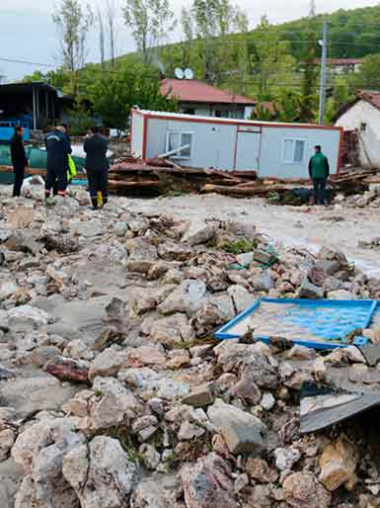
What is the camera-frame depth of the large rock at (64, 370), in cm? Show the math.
Edges: (44, 365), (89, 376)
Real span parallel to the image plane ≈ 34.4 cm
Span in the image = √((89 - 44)² + (376 - 365)²) = 46 px
Focal length ≈ 630 px
Distance = focal length × real span / span in the image = 630 × 34.4 / 46 = 471.1 cm
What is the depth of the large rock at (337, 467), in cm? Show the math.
Edges: (337, 438), (337, 489)
Real span parallel to the image plane ≈ 26.1 cm
Span in the image = 489 - 438 = 51 px
Distance = focal length × real span / span in the image = 630 × 26.1 / 51 = 322.4 cm
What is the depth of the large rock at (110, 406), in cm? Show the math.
Edges: (107, 376), (107, 429)
Real span parallel to the image plane ≈ 30.7 cm
Span in the image = 429 - 376 = 53 px
Distance = focal length × real span / span in the image = 630 × 30.7 / 53 = 364.9 cm
